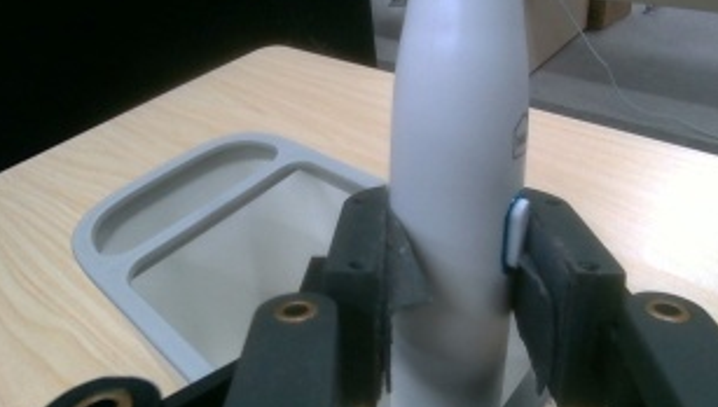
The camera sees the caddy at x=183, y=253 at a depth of 168 mm.
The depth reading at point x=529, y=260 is 87 mm.
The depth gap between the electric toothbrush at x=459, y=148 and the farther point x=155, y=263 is 75 mm.
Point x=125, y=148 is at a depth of 450 mm.
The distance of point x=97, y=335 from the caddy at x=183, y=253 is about 158 mm.
